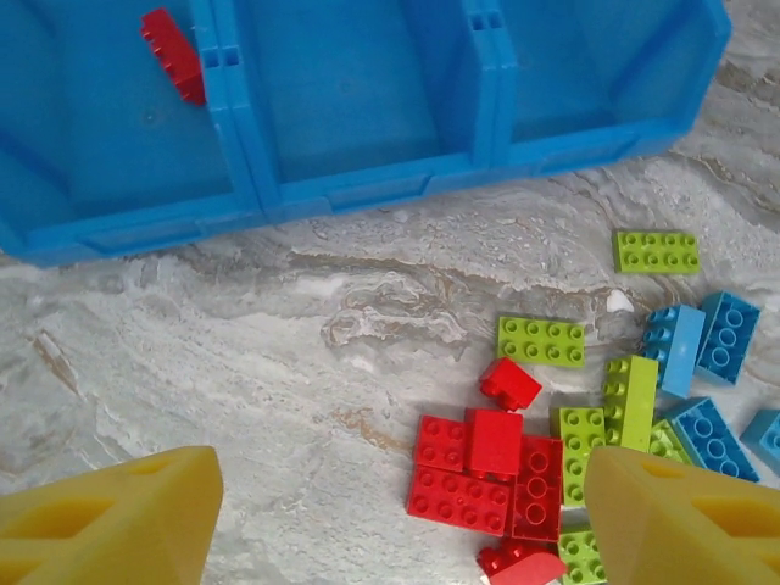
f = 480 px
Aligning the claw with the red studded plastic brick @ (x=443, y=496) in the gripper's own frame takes 1.1 inches to the right and 7.1 inches down.
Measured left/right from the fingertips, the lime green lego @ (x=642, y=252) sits 7.3 inches to the right.
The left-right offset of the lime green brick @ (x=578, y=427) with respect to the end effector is 4.8 inches to the right.
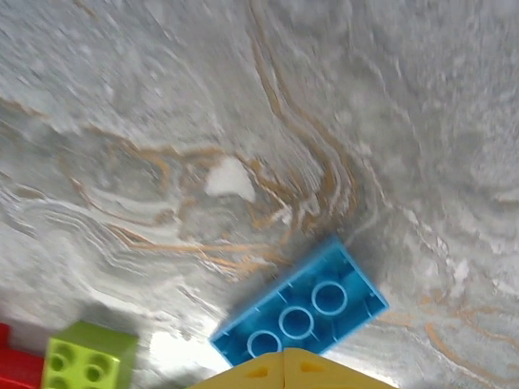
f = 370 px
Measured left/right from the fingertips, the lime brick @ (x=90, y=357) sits 3.2 inches to the left.
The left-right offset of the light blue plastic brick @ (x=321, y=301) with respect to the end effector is 0.6 inches to the right.
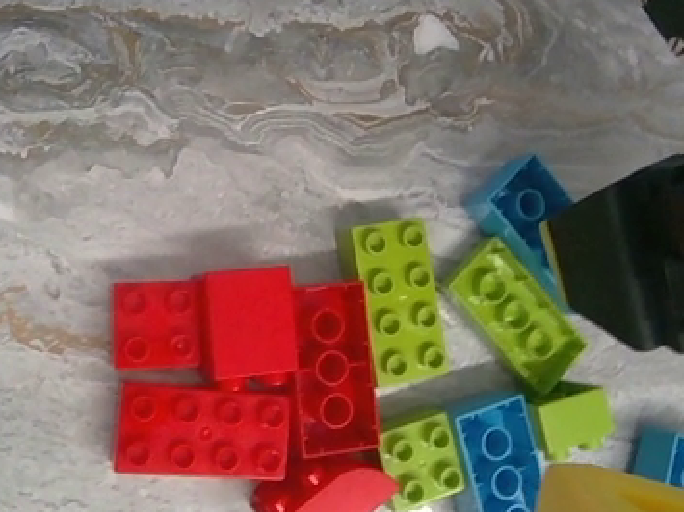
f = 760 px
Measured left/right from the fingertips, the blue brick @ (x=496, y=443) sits 3.9 inches to the right.
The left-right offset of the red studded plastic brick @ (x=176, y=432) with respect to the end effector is 1.1 inches to the left.
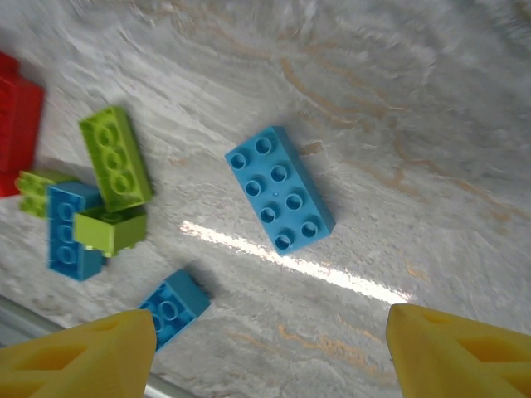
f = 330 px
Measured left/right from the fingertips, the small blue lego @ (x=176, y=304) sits 2.3 inches to the left.
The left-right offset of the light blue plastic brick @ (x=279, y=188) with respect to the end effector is 0.2 inches to the right.
